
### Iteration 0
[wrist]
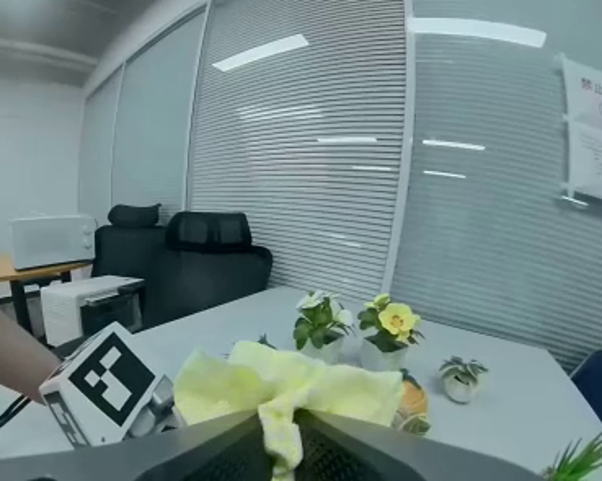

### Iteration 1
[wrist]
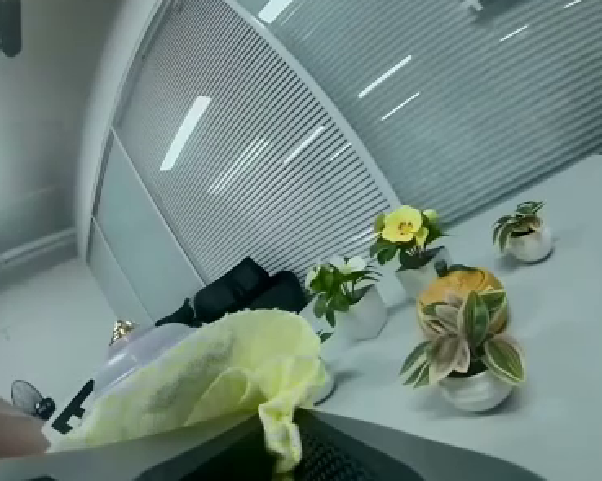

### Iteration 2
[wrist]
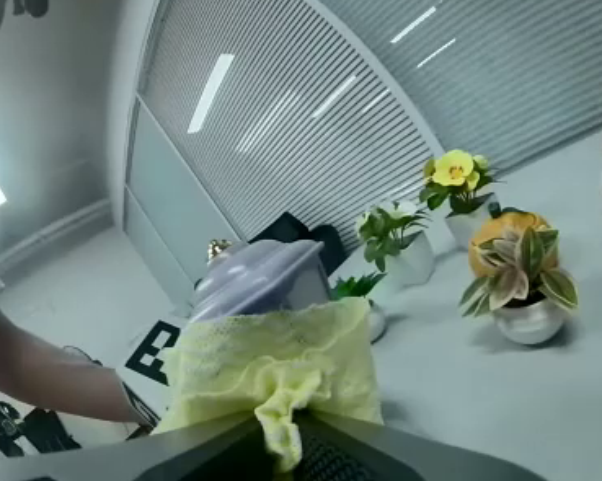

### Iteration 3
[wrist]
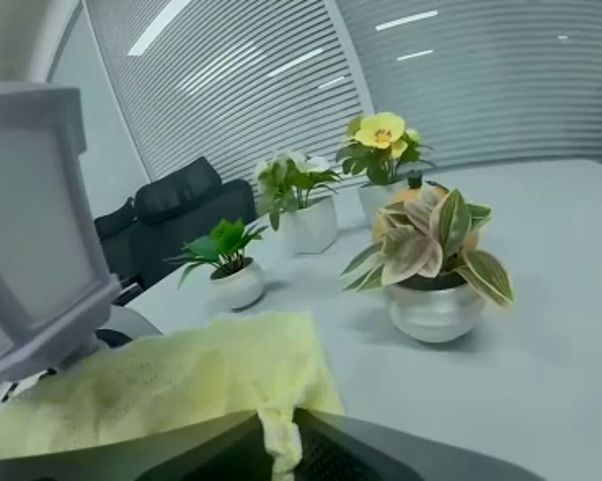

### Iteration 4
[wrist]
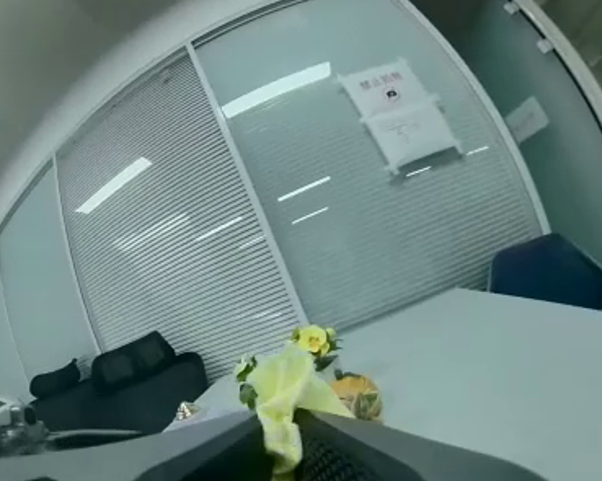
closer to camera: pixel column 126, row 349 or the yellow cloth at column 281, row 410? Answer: the yellow cloth at column 281, row 410
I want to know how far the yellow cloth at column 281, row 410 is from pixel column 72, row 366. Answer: 1.62 m
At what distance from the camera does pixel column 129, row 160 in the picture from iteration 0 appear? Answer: 1.65 m
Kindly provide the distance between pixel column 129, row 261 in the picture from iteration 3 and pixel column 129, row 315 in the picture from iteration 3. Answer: 1.28 m
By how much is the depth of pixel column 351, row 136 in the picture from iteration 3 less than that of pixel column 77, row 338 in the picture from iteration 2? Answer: 1.83 m
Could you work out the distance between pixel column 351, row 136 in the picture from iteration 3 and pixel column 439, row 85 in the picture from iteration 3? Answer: 0.50 m
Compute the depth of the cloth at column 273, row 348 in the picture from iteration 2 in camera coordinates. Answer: 0.10 m
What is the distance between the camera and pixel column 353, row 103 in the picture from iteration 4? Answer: 1.01 m
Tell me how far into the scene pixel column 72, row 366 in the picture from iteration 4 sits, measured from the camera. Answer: 0.92 m
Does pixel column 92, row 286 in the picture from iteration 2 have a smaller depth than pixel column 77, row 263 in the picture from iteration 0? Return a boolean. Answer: false
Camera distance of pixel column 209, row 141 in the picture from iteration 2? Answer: 1.27 m
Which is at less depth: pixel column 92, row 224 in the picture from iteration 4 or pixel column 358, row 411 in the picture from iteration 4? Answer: pixel column 358, row 411 in the picture from iteration 4
